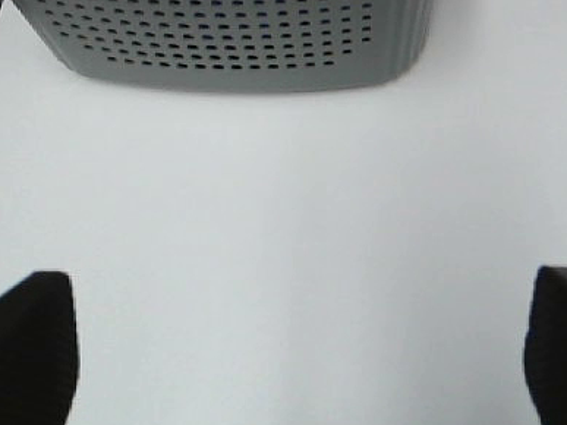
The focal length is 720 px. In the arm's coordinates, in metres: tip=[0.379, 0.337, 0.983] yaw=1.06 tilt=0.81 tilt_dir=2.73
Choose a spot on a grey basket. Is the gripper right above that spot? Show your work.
Grey basket: at (232, 16)
Spot straight below the gripper: (344, 422)
Error right in the image ≈ -0.048 m
Error up in the image ≈ 0.178 m
Image right, in the arm's axes = (cos(yaw), sin(yaw)) = (cos(1.06), sin(1.06)) = (0.489, 0.872)
Image up, in the arm's axes = (-sin(yaw), cos(yaw)) = (-0.872, 0.489)
Move = error right × image right + error up × image up = -0.048 × (0.489, 0.872) + 0.178 × (-0.872, 0.489) = (-0.179, 0.045) m
Goal = tip + move = (0.379, 0.337) + (-0.179, 0.045) = (0.200, 0.382) m
Length of the move = √((-0.179)² + 0.045²) = 0.185 m
Lined up (within 0.02 m)? 0.185 ≥ 0.02, so no
